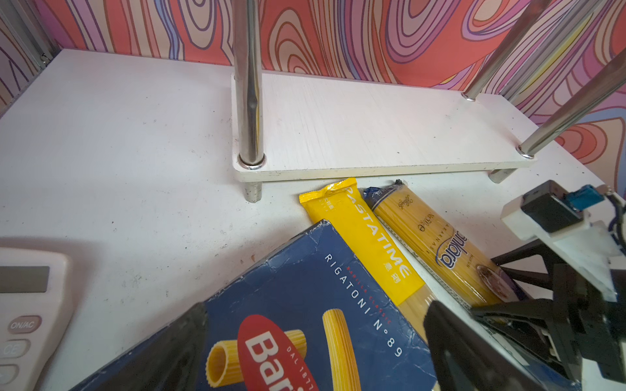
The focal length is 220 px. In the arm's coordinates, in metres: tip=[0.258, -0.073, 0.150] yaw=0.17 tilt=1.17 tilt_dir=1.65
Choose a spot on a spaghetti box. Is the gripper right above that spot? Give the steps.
Spaghetti box: pixel (303, 326)
Spot straight below the gripper: (290, 344)
Gap right in the picture ≈ 0.009 m
Gap up in the picture ≈ 0.011 m
Picture right, in the arm's axes = (cos(yaw), sin(yaw)) = (cos(0.17), sin(0.17)) = (0.986, 0.169)
Picture up, in the arm's axes = (-sin(yaw), cos(yaw)) = (-0.169, 0.986)
Move = gap right · picture right + gap up · picture up = 0.009 · (0.986, 0.169) + 0.011 · (-0.169, 0.986) = (0.007, 0.012) m
Target = tip + move = (0.258, -0.073) + (0.007, 0.012) = (0.265, -0.061) m
Distance to move = √(0.007² + 0.012²) = 0.014 m
Lined up (within 0.02 m)? 0.014 < 0.02, so yes
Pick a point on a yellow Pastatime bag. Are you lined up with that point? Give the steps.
Yellow Pastatime bag: pixel (337, 204)
Spot straight below the gripper: (290, 344)
Gap right in the picture ≈ 0.057 m
Gap up in the picture ≈ 0.145 m
Picture right, in the arm's axes = (cos(yaw), sin(yaw)) = (cos(0.17), sin(0.17)) = (0.986, 0.169)
Picture up, in the arm's axes = (-sin(yaw), cos(yaw)) = (-0.169, 0.986)
Move = gap right · picture right + gap up · picture up = 0.057 · (0.986, 0.169) + 0.145 · (-0.169, 0.986) = (0.032, 0.153) m
Target = tip + move = (0.258, -0.073) + (0.032, 0.153) = (0.290, 0.080) m
Distance to move = √(0.032² + 0.153²) = 0.156 m
Lined up (within 0.02 m)? 0.156 ≥ 0.02, so no
